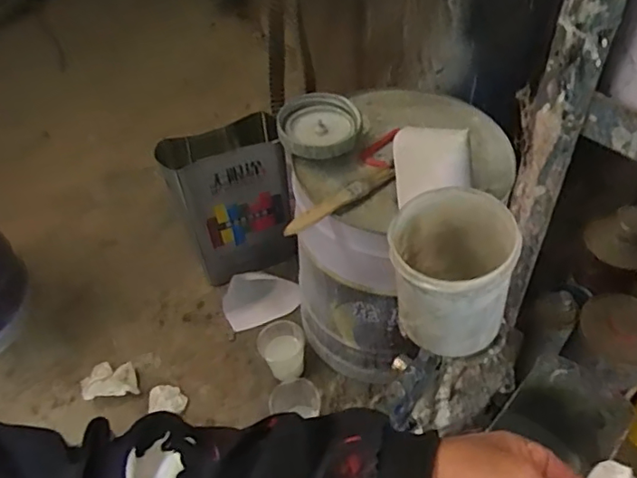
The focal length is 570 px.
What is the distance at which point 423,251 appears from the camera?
1.616 feet

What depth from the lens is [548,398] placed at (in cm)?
72.0

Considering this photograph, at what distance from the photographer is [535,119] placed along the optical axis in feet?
1.493

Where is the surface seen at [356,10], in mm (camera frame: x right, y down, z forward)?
(56, -335, 829)

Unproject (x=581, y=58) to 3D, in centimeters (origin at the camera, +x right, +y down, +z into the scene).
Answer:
(18.3, -12.5, 39.3)

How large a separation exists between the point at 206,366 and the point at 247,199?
0.895ft

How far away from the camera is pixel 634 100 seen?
0.390 m

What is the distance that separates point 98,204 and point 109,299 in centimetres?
21.9

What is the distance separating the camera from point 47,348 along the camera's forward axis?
0.911m

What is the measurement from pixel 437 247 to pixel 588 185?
2.509ft

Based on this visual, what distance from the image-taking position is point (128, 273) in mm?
1032

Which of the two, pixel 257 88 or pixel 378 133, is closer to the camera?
pixel 378 133

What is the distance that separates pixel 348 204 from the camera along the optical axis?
0.624 meters

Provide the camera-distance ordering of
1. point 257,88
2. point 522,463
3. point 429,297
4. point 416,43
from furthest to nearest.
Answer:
point 257,88
point 416,43
point 429,297
point 522,463

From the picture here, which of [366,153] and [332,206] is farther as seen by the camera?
[366,153]

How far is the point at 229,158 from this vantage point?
2.738ft

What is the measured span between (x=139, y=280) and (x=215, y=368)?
9.73 inches

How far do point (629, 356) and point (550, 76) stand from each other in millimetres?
374

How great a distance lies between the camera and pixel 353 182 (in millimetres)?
641

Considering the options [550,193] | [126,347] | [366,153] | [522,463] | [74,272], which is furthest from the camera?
[74,272]

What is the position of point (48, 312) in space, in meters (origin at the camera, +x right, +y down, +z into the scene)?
(-0.462, 0.126, 0.968)

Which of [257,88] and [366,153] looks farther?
[257,88]

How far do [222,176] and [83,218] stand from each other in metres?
0.402
